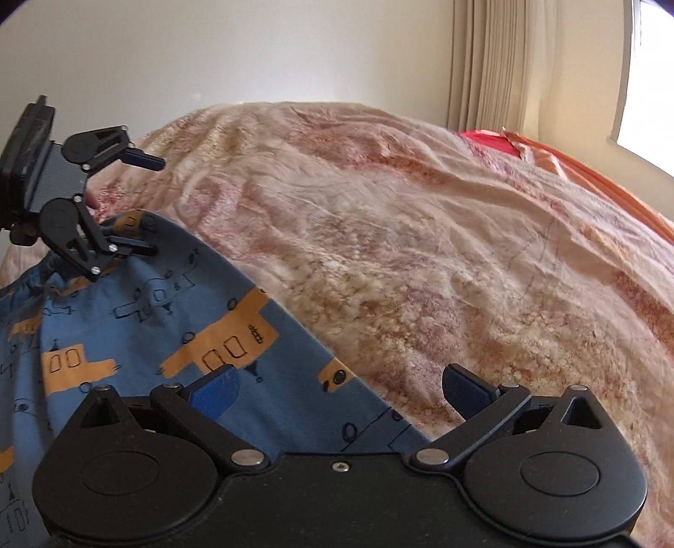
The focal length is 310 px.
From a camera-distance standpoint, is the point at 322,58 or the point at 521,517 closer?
the point at 521,517

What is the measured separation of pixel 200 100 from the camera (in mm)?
1140

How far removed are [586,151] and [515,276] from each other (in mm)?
2276

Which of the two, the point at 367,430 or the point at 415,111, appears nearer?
the point at 367,430

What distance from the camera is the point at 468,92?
1961 mm

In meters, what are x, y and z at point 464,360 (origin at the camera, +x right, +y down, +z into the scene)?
(0.075, 0.042, 0.178)

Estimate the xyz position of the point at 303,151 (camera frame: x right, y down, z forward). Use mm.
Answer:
(-52, -195, 411)

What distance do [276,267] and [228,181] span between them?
17.8 cm

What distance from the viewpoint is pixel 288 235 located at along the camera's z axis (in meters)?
0.285

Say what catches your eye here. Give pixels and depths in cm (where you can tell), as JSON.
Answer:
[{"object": "pants", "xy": [126, 337], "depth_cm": 19.3}, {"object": "gathered waistband", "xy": [25, 282]}, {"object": "bedspread", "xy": [421, 252], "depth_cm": 25.6}]

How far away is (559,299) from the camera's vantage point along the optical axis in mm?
205

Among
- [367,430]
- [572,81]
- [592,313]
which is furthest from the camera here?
[572,81]

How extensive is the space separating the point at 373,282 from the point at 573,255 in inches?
8.55

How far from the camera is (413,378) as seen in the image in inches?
6.79

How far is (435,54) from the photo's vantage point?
1.789m

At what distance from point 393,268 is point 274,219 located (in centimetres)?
13.5

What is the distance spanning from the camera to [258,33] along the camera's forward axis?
1.090 metres

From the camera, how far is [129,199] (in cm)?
36.6
